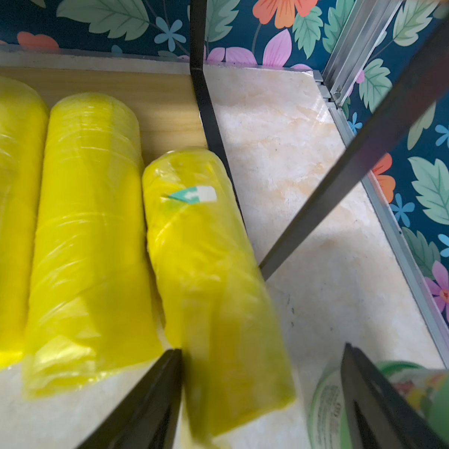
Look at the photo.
TCP approach offset of the outermost yellow roll seen at (x=223, y=324)	0.5cm.
planar end effector move to the outermost yellow roll seen at (x=223, y=324)	Left by 1.7cm / up by 1.3cm.
